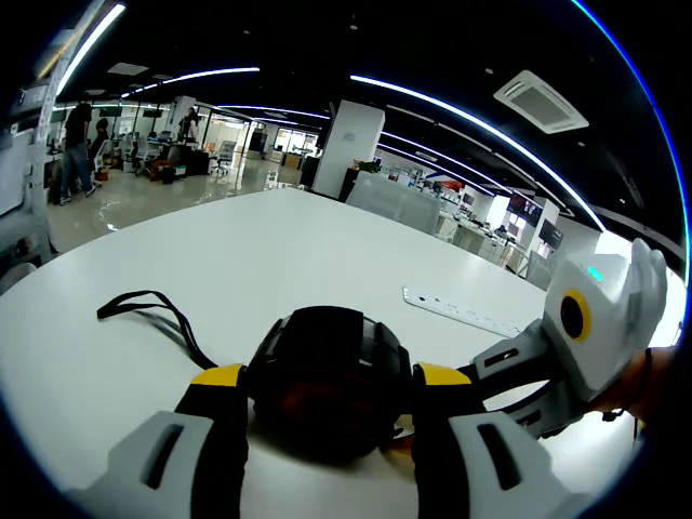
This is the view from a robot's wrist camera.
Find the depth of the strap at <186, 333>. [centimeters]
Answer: 14.1 centimeters
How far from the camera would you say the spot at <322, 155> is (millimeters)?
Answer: 4940 millimeters
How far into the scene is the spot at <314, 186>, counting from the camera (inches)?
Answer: 206.5 inches
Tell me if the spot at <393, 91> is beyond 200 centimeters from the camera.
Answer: yep
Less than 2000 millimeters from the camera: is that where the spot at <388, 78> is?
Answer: nope
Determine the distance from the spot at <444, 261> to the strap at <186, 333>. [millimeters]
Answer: 606 millimeters
